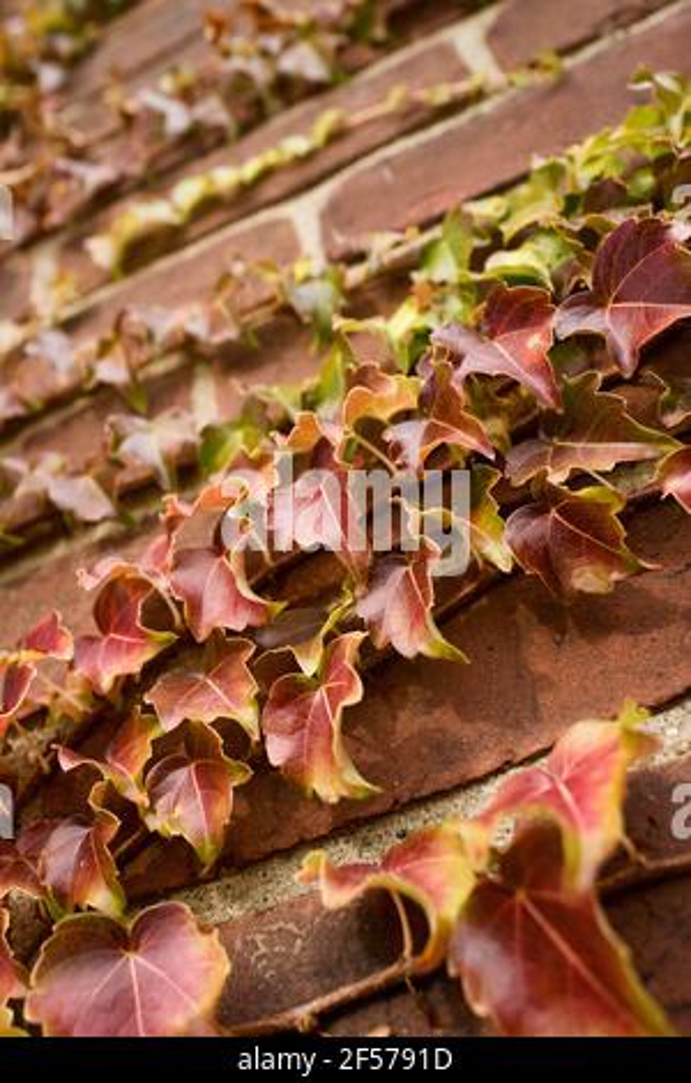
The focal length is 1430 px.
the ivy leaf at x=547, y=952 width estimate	4.8 cm
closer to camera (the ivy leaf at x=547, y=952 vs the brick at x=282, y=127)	the ivy leaf
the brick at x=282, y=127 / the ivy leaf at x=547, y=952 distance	43.0 cm
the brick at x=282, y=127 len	19.4 cm
